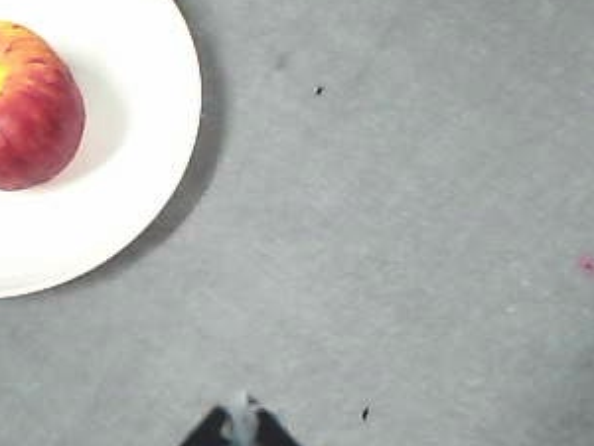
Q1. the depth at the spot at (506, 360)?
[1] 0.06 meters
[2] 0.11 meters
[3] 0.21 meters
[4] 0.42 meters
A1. [4] 0.42 meters

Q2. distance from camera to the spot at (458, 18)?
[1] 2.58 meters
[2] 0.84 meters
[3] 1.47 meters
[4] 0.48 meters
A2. [4] 0.48 meters

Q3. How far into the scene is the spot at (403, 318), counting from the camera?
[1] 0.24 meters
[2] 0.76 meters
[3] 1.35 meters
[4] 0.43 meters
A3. [4] 0.43 meters

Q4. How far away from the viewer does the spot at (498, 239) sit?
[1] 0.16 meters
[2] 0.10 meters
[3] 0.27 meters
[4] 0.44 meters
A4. [4] 0.44 meters

